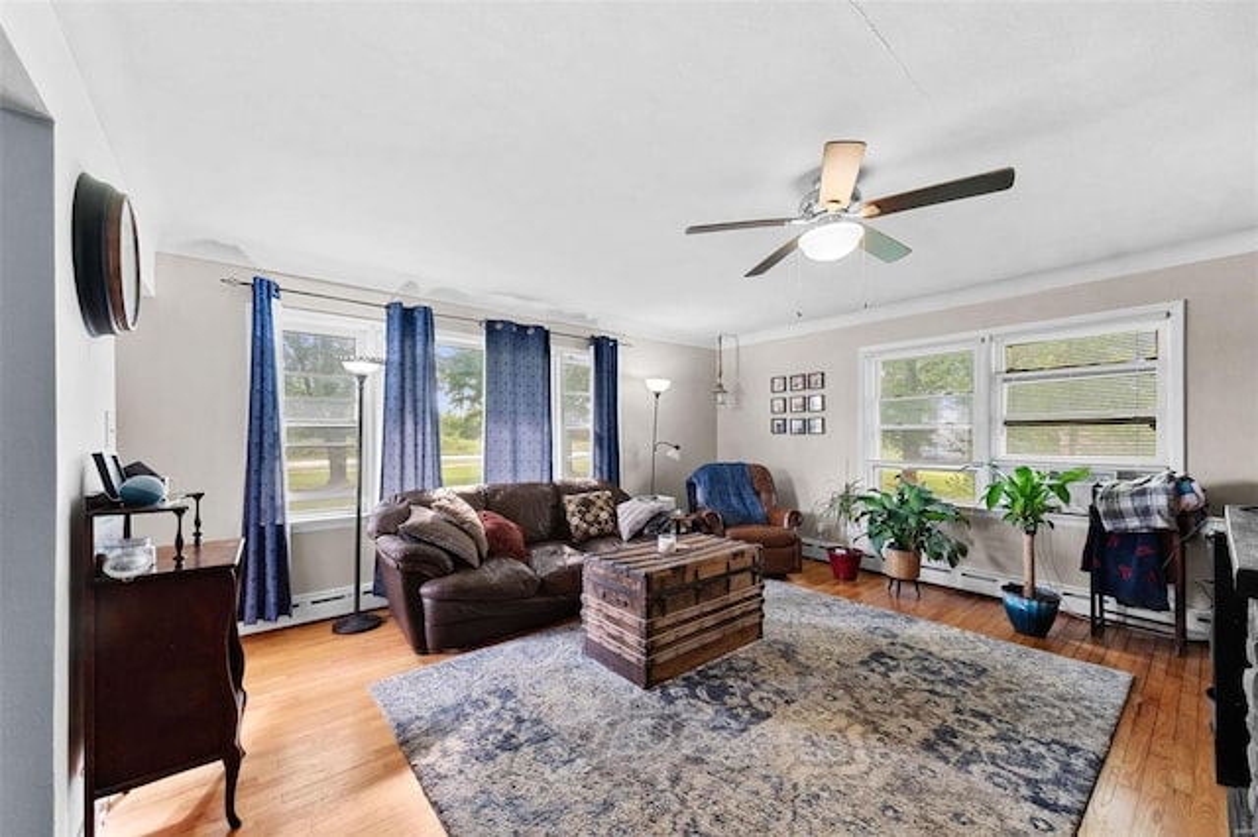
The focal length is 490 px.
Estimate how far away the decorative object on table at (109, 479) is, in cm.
151.1
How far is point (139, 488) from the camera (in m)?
1.512
